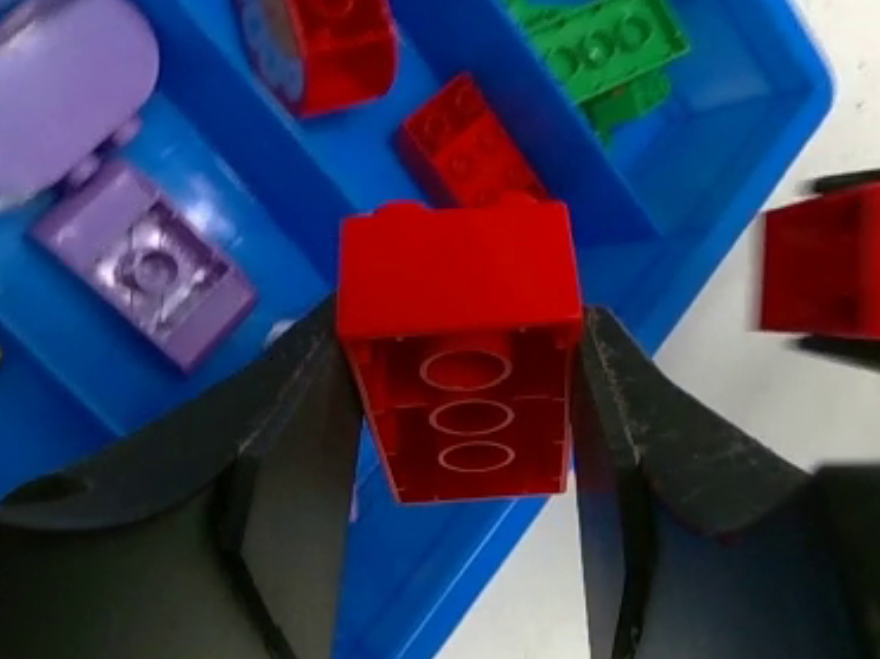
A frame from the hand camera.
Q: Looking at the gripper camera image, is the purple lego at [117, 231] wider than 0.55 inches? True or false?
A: true
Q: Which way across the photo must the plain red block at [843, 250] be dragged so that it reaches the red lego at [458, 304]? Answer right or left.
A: left
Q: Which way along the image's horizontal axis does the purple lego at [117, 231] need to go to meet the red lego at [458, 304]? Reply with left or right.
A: right
